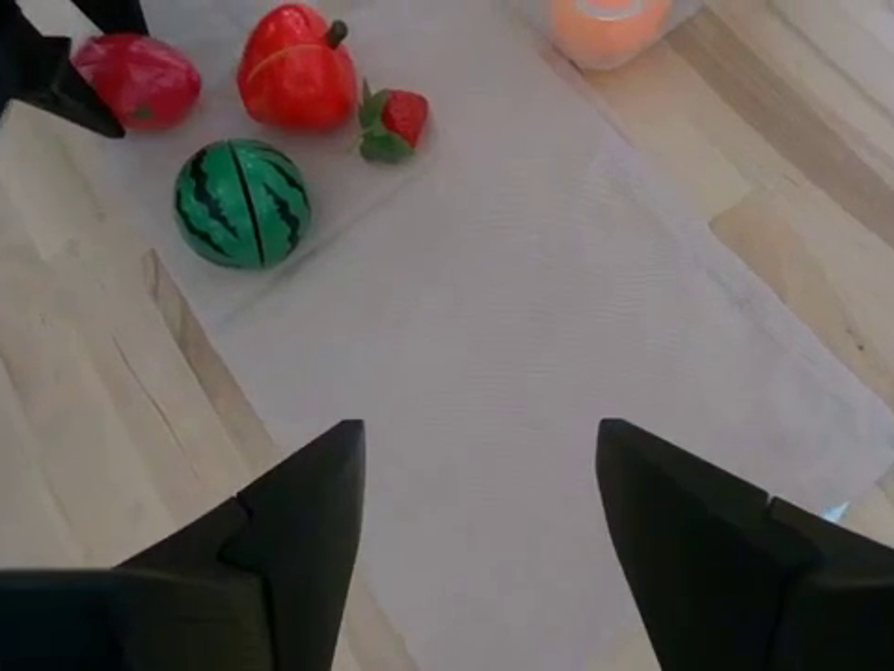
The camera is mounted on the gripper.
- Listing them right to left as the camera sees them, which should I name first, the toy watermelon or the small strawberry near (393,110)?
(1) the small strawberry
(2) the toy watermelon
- 1
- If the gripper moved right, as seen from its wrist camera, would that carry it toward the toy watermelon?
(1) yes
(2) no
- 2
